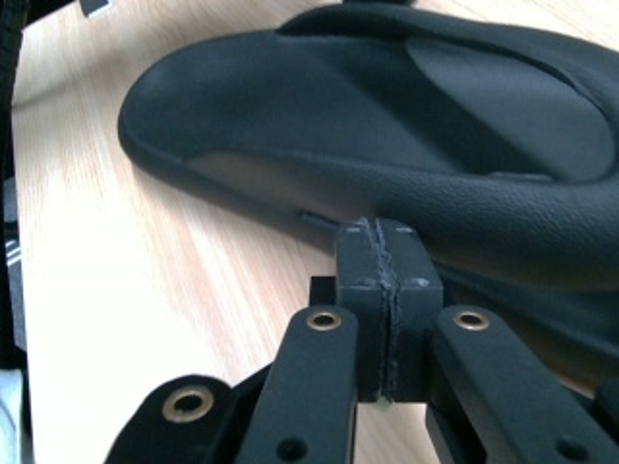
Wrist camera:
Depth of the spot at pixel (505, 211) from the viewer? A rough figure will do. 9 cm.
Which one is more in the foreground, the spot at pixel (68, 408) or the spot at pixel (428, 337)? The spot at pixel (428, 337).
I want to know how far the spot at pixel (331, 267) is from the camera. A rough figure will do. 16 cm.
